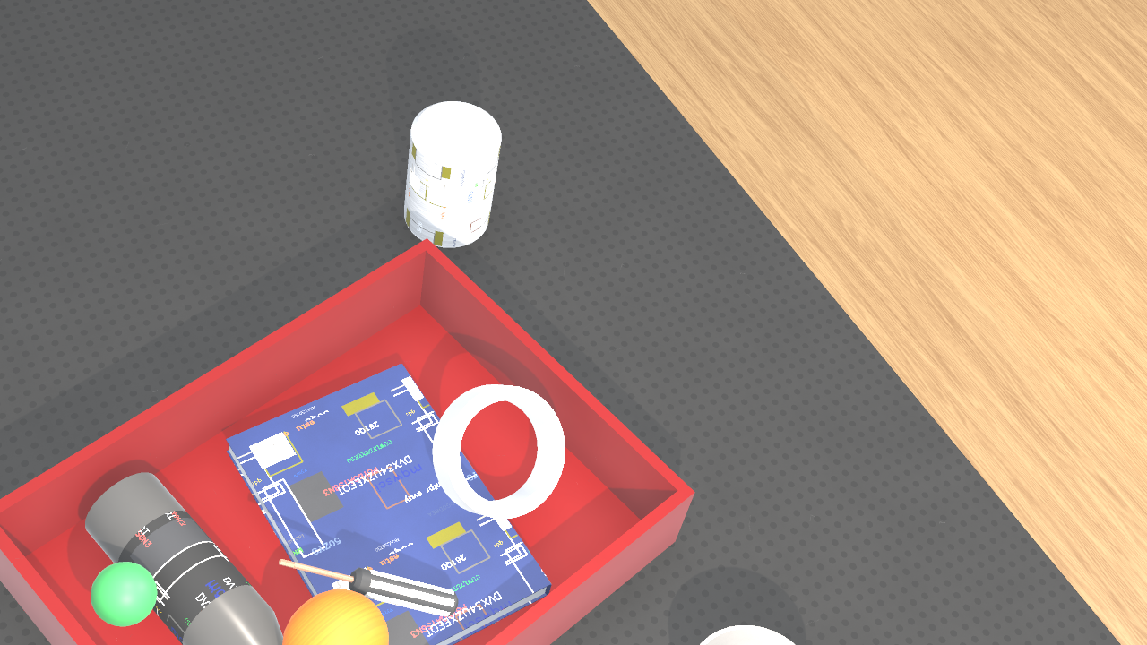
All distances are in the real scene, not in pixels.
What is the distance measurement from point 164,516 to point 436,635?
8.15 inches

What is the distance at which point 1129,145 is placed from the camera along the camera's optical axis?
104.56 inches

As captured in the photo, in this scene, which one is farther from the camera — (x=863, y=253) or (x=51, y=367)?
(x=863, y=253)

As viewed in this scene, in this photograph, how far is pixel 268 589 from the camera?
1.13m

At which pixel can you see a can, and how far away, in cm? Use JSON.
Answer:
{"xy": [451, 173], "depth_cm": 126.3}

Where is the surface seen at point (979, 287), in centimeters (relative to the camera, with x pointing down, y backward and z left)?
(-5.5, -241.5, -62.6)

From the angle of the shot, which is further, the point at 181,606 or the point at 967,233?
the point at 967,233

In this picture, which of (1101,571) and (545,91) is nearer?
(545,91)

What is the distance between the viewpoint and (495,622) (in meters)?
1.14

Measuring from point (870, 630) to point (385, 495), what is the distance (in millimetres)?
378

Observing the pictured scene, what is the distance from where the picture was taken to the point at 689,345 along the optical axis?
1.32 metres

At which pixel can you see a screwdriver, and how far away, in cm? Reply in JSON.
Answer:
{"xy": [392, 589], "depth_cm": 106.7}

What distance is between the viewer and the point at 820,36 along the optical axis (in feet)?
8.89

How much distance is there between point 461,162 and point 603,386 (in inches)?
8.48

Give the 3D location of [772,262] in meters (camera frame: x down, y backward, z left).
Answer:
(-0.053, -1.386, -0.176)

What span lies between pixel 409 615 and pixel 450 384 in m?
0.21

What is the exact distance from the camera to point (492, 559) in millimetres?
1148

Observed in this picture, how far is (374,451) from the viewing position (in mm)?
1189

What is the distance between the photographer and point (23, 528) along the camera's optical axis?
42.89 inches
